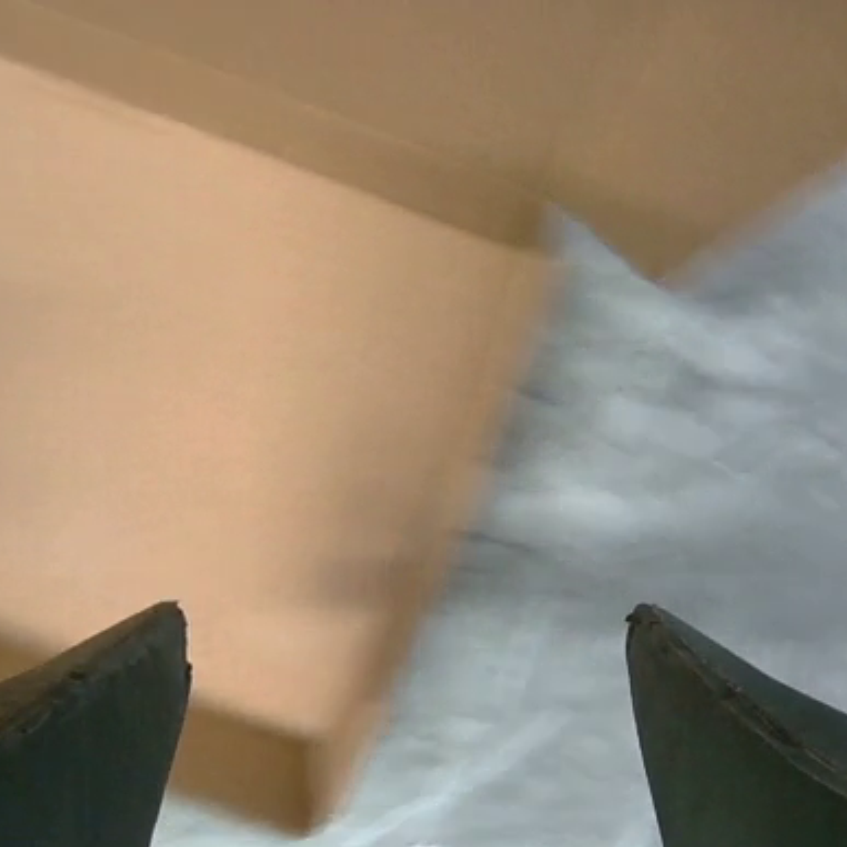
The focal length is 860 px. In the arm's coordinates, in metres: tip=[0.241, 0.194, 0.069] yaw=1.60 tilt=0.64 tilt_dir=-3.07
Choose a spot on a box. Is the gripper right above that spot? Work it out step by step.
Box: pixel (125, 305)
Spot straight below the gripper: (425, 538)
Gap right in the image ≈ -0.068 m
Gap up in the image ≈ 0.054 m
Image right, in the arm's axes = (cos(yaw), sin(yaw)) = (cos(1.60), sin(1.60)) = (-0.029, 1.000)
Image up, in the arm's axes = (-sin(yaw), cos(yaw)) = (-1.000, -0.029)
Move = gap right × image right + gap up × image up = -0.068 × (-0.029, 1.000) + 0.054 × (-1.000, -0.029) = (-0.052, -0.070) m
New position = tip + move = (0.241, 0.194) + (-0.052, -0.070) = (0.189, 0.124) m
Distance to move = √((-0.052)² + (-0.070)²) = 0.087 m
Lined up (within 0.02 m)? 0.087 ≥ 0.02, so no
